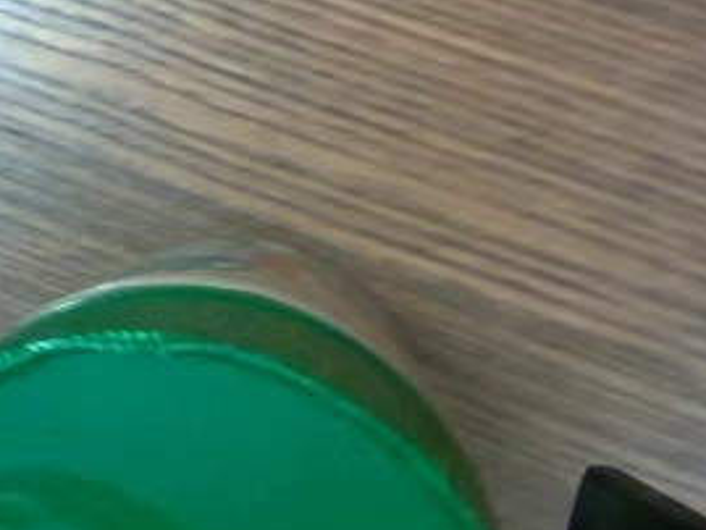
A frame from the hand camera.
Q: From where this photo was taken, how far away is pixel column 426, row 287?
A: Close to 156 mm.
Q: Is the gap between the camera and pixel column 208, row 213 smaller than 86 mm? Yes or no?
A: No.
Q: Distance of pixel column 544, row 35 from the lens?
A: It's roughly 153 mm from the lens.
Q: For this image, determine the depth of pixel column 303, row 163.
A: That's 153 mm.
